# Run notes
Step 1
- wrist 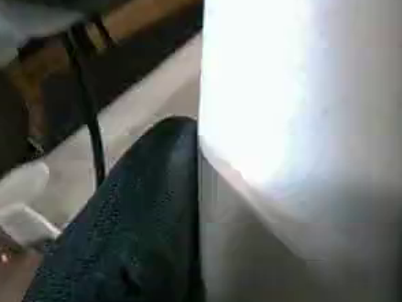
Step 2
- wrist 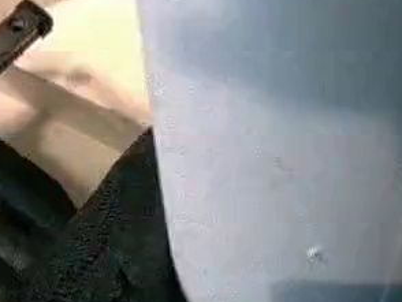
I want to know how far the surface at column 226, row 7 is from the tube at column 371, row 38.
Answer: 0.5 inches
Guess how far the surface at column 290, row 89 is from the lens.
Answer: 1.8 inches
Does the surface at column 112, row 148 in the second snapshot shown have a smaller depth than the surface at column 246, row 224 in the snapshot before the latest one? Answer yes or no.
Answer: No
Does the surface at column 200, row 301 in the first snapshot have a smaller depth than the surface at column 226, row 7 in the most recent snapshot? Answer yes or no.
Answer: No
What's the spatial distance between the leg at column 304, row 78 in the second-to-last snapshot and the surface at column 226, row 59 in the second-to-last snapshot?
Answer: 0.6 inches
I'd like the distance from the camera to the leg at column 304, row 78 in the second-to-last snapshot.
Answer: 3.2 inches
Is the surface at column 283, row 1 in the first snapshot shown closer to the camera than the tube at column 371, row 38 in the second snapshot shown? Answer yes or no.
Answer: No
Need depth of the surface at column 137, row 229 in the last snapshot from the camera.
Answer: 3.0 inches
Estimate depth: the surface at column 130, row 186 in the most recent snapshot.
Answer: 3.3 inches
